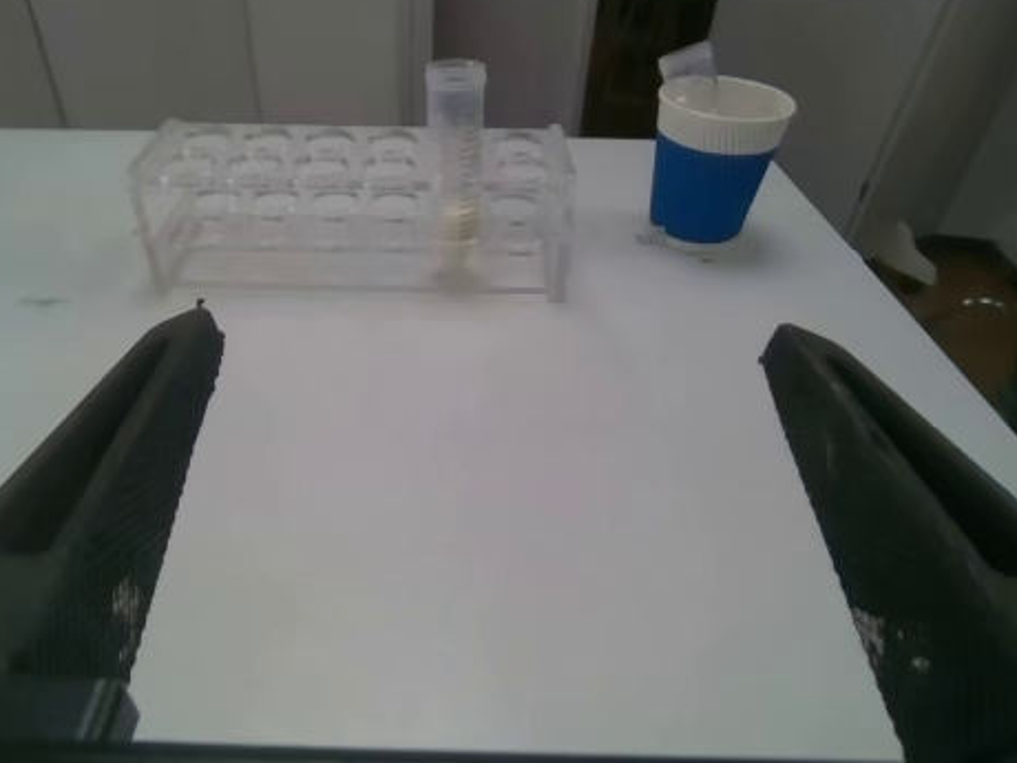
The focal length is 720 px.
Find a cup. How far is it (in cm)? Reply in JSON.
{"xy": [726, 113], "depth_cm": 43.3}
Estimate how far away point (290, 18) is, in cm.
118.3
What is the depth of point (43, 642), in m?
0.069
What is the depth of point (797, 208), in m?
0.509
